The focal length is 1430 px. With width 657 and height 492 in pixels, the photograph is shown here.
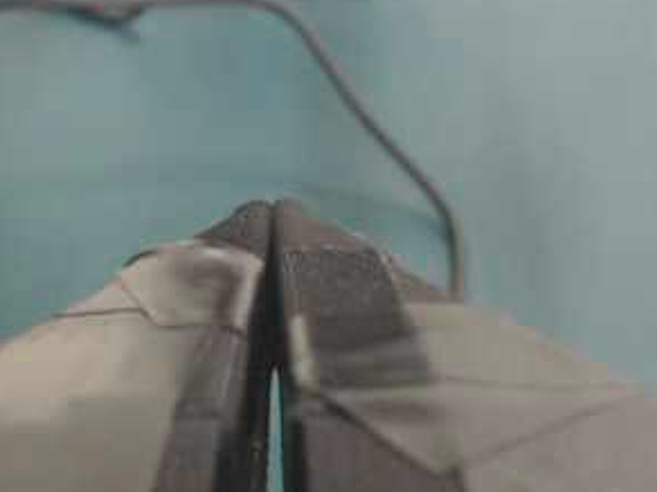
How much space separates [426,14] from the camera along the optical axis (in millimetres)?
707

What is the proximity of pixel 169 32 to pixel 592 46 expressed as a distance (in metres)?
0.204

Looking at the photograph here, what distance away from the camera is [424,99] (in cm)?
65.3

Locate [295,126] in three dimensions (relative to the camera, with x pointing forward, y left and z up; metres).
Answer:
(0.635, 0.014, 0.053)

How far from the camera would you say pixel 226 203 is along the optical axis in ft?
1.951

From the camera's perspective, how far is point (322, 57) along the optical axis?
672 millimetres

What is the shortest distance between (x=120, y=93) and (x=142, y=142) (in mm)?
39

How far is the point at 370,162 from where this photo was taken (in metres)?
0.619

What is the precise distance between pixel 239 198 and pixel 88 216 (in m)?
0.063

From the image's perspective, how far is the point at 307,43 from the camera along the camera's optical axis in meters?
0.684

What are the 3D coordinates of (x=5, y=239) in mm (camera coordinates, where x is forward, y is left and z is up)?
(574, 130, 3)

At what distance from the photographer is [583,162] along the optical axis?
24.55 inches

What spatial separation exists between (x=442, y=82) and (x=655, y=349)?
0.182m

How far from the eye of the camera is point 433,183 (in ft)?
1.997

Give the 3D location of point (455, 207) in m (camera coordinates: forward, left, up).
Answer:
(0.598, -0.053, 0.016)

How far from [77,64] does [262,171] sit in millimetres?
118

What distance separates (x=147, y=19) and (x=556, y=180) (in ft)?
0.722

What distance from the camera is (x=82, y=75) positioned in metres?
0.659
